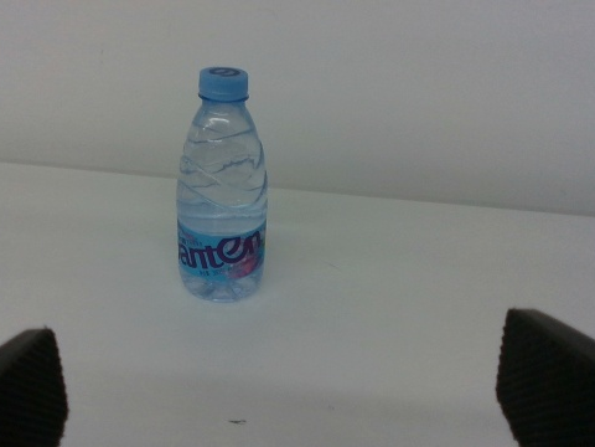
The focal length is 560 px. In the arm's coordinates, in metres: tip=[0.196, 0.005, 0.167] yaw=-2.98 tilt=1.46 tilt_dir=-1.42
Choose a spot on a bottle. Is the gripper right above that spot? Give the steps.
Bottle: at (221, 186)
Where the gripper would land: below the image
Offset right in the image: about -0.027 m
Offset up in the image: about 0.239 m
Image right, in the arm's axes = (cos(yaw), sin(yaw)) = (cos(-2.98), sin(-2.98)) = (-0.987, -0.161)
Image up, in the arm's axes = (-sin(yaw), cos(yaw)) = (0.161, -0.987)
Move = offset right * image right + offset up * image up = -0.027 * (-0.987, -0.161) + 0.239 * (0.161, -0.987) = (0.065, -0.232) m
Target = tip + move = (0.196, 0.005) + (0.065, -0.232) = (0.261, -0.227) m
Length of the move = sqrt(0.065^2 + (-0.232)^2) = 0.241 m
Lined up (within 0.02 m)? 0.241 >= 0.02, so no
